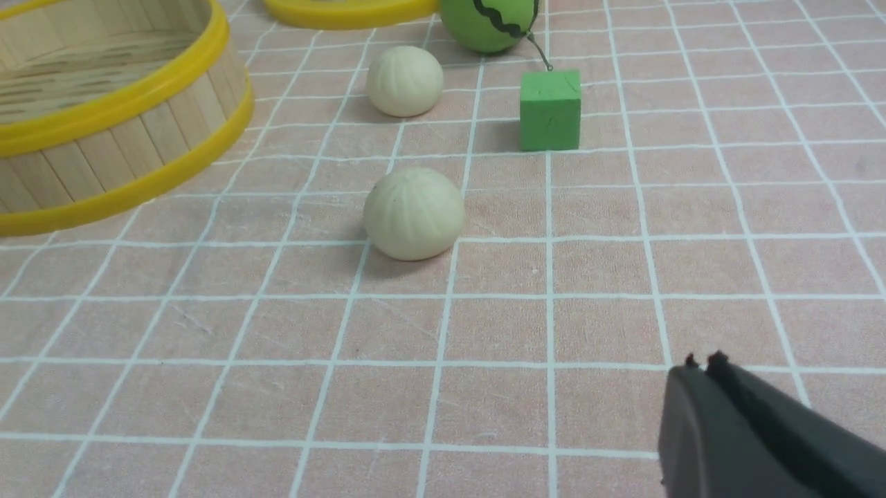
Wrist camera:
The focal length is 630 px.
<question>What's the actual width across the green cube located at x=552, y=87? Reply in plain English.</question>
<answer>Side to side, the width of the green cube located at x=552, y=87 is about 3.6 cm.</answer>
